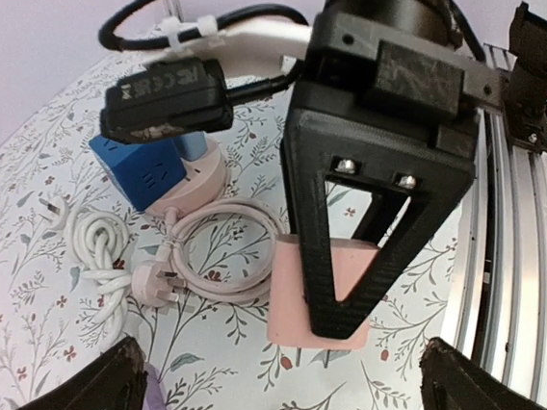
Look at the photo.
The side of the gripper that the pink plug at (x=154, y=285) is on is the left.
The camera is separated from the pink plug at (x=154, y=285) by 23.1 centimeters.
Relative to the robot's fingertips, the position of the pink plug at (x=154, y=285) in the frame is higher.
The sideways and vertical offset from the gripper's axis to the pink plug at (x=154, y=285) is 9.7 centimeters left and 7.3 centimeters down.
